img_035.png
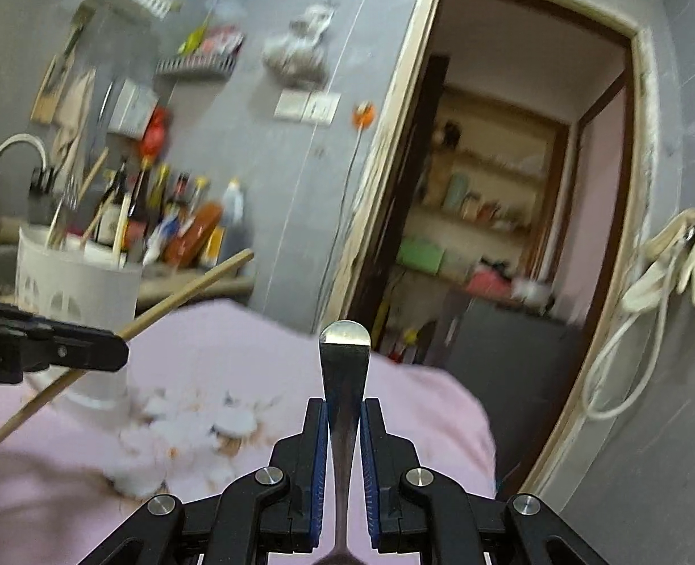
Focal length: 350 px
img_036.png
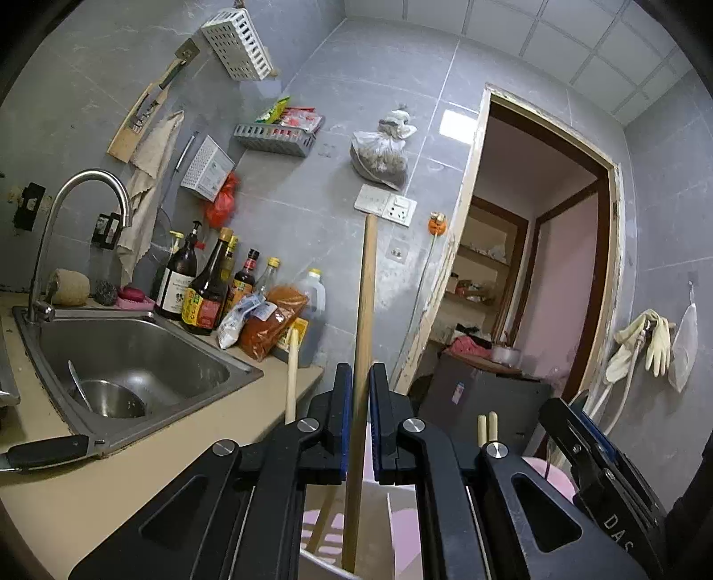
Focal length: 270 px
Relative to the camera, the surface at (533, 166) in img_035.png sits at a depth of 1.883 m.
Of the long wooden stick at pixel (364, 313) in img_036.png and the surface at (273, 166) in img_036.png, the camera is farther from the surface at (273, 166) in img_036.png.
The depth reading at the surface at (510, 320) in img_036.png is 1.853 m.
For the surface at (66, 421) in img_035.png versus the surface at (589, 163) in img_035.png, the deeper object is the surface at (589, 163) in img_035.png.
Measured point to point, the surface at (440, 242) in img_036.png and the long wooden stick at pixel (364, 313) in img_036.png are 0.690 m apart.
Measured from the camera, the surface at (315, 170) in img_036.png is 0.789 m away.
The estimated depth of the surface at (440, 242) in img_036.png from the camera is 0.761 m.
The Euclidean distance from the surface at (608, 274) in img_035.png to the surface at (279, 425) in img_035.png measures 0.923 m.
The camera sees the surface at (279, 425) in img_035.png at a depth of 0.301 m.
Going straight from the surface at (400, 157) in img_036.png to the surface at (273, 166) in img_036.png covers 0.415 m.
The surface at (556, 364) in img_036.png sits 1.146 m from the camera.
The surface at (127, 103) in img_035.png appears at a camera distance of 0.769 m.
